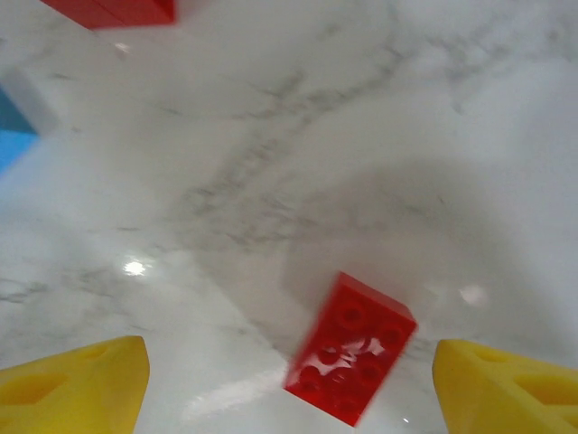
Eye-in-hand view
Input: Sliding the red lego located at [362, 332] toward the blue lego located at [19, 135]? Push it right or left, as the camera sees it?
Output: left
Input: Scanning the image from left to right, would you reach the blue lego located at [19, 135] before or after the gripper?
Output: before
